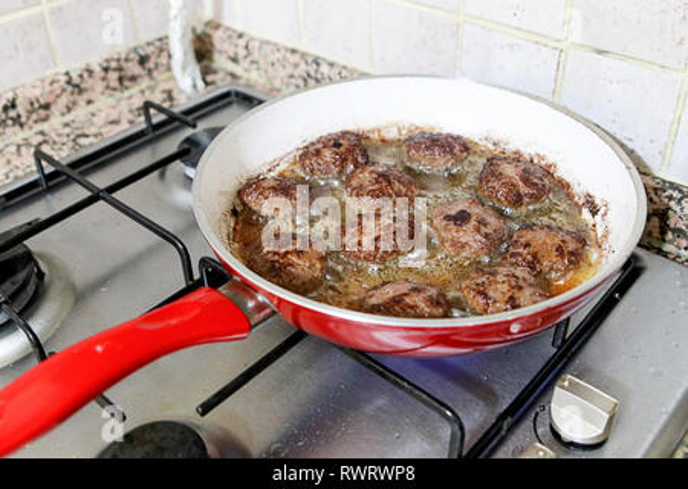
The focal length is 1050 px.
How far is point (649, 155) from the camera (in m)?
0.748
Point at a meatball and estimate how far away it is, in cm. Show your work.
Position in the image: (407, 300)
Endpoints: (363, 298), (448, 303)
Size in the image = √((448 − 363)² + (303 − 298)²) = 85 px
True size ≈ 5.3 cm
Depth = focal length × true size ÷ size in the image = 1050 × 5.3 ÷ 85 = 65.5 cm
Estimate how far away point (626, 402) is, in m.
0.651
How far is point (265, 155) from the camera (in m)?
0.798
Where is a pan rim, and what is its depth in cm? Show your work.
Position in the image: (425, 323)
Endpoints: (199, 225), (642, 228)
Size in the image = √((642 − 199)² + (228 − 225)²) = 443 px
True size ≈ 26.2 cm
Depth = focal length × true size ÷ size in the image = 1050 × 26.2 ÷ 443 = 62.1 cm
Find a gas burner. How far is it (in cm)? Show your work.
Position in the image: (173, 442)
Endpoints: (98, 454), (243, 448)
Size in the image = √((243 − 98)² + (454 − 448)²) = 145 px
True size ≈ 8.4 cm
Depth = focal length × true size ÷ size in the image = 1050 × 8.4 ÷ 145 = 60.8 cm
